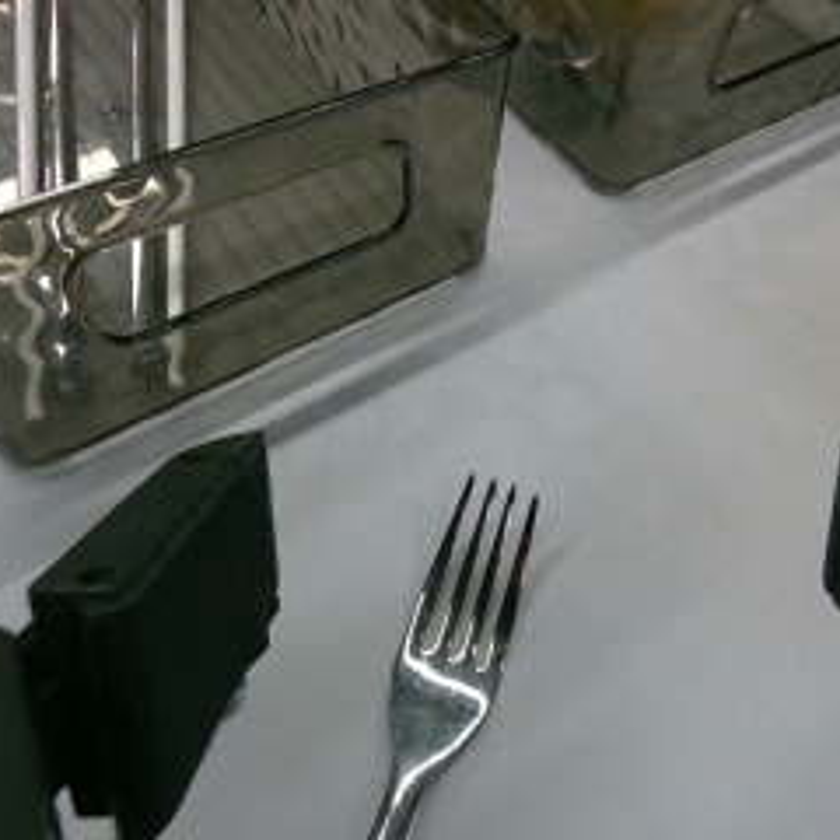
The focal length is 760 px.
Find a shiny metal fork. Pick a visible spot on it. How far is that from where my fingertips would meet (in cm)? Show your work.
Where the fingertips would meet: at (557, 471), depth ≈ 11.4 cm
Shiny metal fork: at (453, 673), depth ≈ 17.4 cm
Forward = object depth - fingertip depth = 17.4 - 11.4 = 6.0 cm
Right of the fingertips ≈ -1.9 cm
Down from the fingertips ≈ 5.1 cm
Straight-line distance = √(forward² + right² + down²) = √(6.0² + (-1.9)² + 5.1²) = 8.1 cm
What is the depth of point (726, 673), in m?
0.180
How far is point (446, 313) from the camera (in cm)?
23.3
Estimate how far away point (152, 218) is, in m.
0.158
